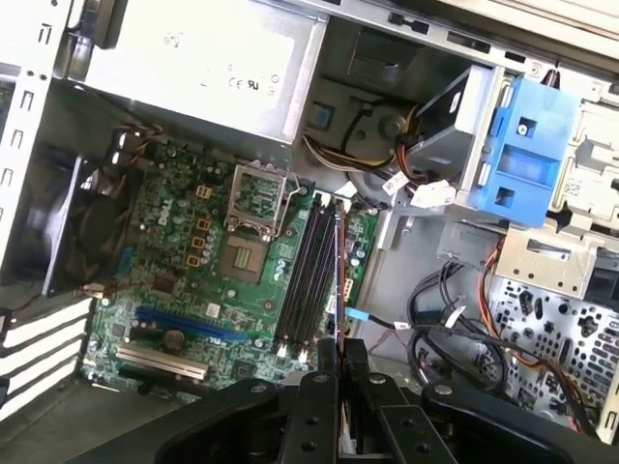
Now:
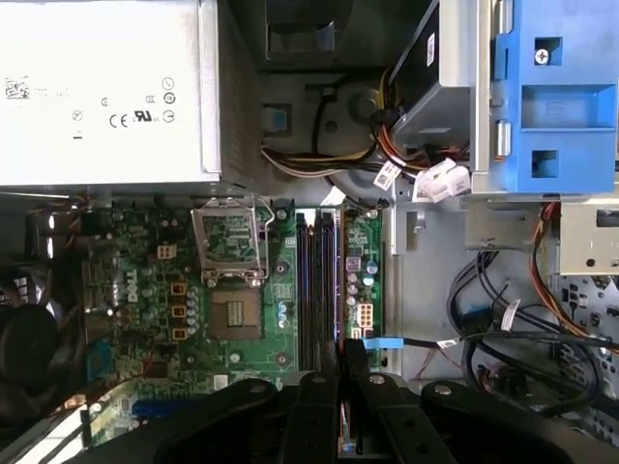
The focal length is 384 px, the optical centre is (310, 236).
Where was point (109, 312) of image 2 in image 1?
[142, 227]
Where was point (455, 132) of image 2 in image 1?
[452, 167]
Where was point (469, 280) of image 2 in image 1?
[431, 285]
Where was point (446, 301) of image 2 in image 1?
[409, 296]
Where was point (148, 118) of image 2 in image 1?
[256, 87]
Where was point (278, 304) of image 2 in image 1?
[278, 260]
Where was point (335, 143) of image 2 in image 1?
[360, 148]
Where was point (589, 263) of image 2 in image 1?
[515, 271]
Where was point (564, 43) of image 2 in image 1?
[537, 126]
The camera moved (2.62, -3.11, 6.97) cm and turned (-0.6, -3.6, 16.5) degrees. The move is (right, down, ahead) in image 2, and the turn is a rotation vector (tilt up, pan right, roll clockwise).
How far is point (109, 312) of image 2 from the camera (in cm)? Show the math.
Same point in image 1: (142, 227)
Lens distortion: small
With the camera's turn undone = (142, 227) rotated by (0.6, 3.6, -16.5) degrees = (173, 267)
Shift in x = 173 − 109 = 64 px
Pixels from centre = 173 − 310 = -137 px
Depth = (focal length × move right − pixels from centre × move ahead) ÷ shift = (384 × 2.62 − (-137) × 6.97) ÷ 64 = (1006.08 − (-954.89)) ÷ 64 = 1960.97 ÷ 64 = 30.6 cm
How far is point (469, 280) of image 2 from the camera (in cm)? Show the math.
Same point in image 1: (431, 285)
Lens distortion: small
With the camera's turn undone = (431, 285) rotated by (0.6, 3.6, -16.5) degrees = (466, 241)
Shift in y = 241 − 280 = -39 px
Pixels from centre = 241 − 236 = 5 px
Depth = (focal length × move down − pixels from centre × move ahead) ÷ shift = (384 × (-3.11) − 5 × 6.97) ÷ (-39) = (-1194.24 − 34.85) ÷ (-39) = -1229.09 ÷ (-39) = 31.5 cm
